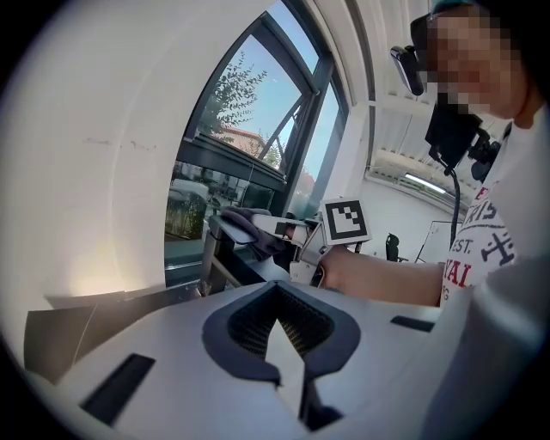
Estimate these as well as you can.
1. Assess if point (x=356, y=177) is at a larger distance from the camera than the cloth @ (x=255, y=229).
yes
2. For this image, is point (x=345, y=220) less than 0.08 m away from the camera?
no
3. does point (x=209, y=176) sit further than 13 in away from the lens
yes
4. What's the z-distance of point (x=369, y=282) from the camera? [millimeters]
156 mm, roughly.
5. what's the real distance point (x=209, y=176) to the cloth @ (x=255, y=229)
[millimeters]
The distance is about 565 mm.
